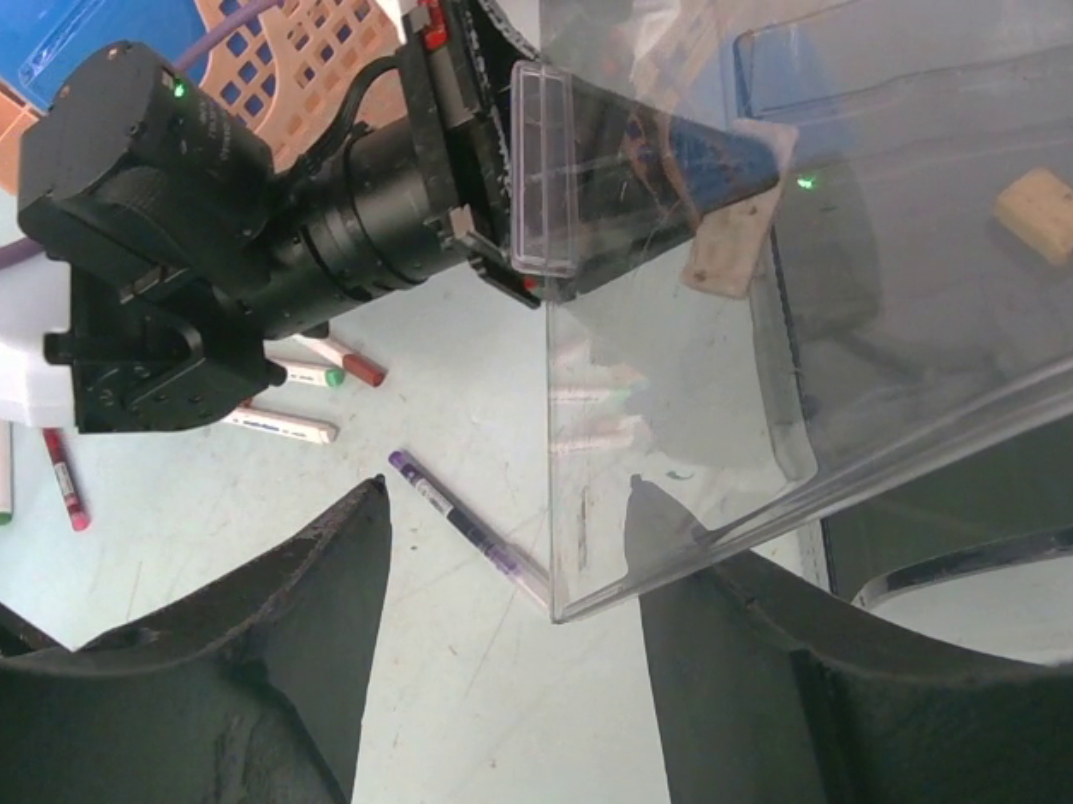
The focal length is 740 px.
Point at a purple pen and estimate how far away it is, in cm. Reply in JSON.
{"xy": [519, 568], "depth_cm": 42.0}
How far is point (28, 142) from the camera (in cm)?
24.0
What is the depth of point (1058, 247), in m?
0.277
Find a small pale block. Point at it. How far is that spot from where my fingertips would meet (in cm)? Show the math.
Where the fingertips would meet: pixel (510, 494), depth ≈ 14.9 cm
Small pale block: pixel (1048, 214), depth ≈ 28.2 cm
Forward = object depth - fingertip depth = 28.2 - 14.9 = 13.3 cm
Right of the fingertips ≈ 20.6 cm
Down from the fingertips ≈ -9.3 cm
Straight-line distance = √(forward² + right² + down²) = √(13.3² + 20.6² + (-9.3)²) = 26.2 cm
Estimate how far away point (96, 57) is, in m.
0.238
